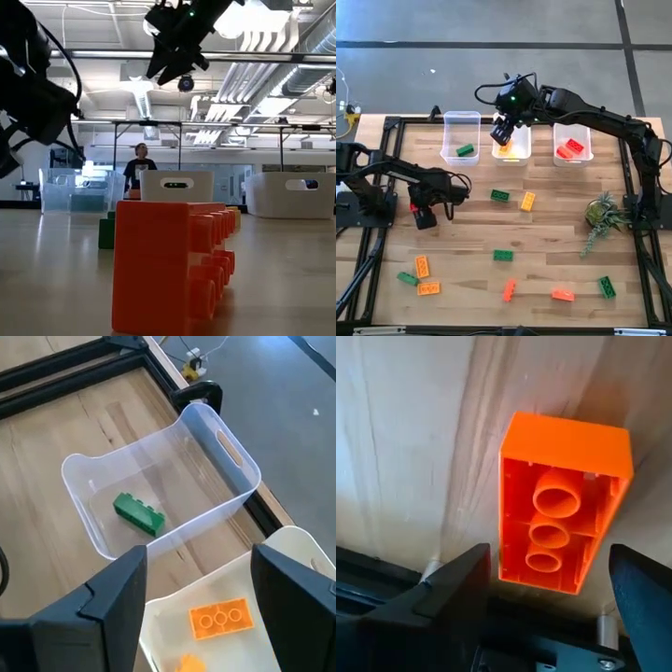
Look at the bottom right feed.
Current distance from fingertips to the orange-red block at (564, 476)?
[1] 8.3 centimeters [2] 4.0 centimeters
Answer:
[2]
